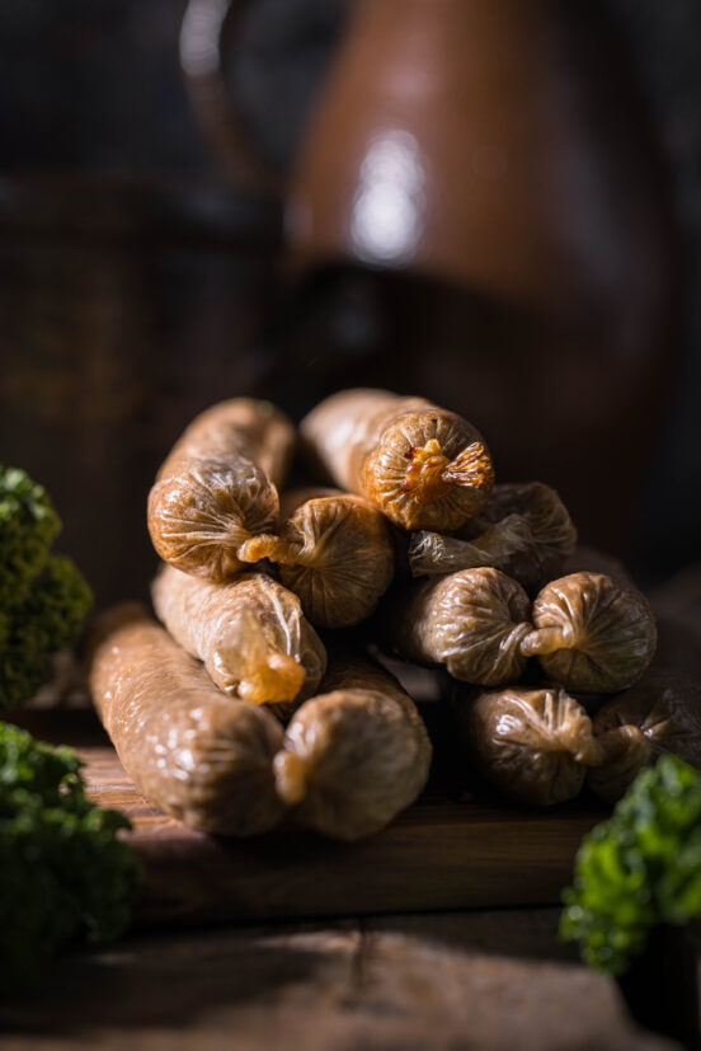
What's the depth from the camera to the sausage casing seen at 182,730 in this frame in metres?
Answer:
The z-distance from the camera to the sausage casing seen at 182,730 is 0.353 m.
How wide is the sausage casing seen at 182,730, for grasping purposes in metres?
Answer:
To grasp the sausage casing seen at 182,730, the gripper must open about 0.027 m.
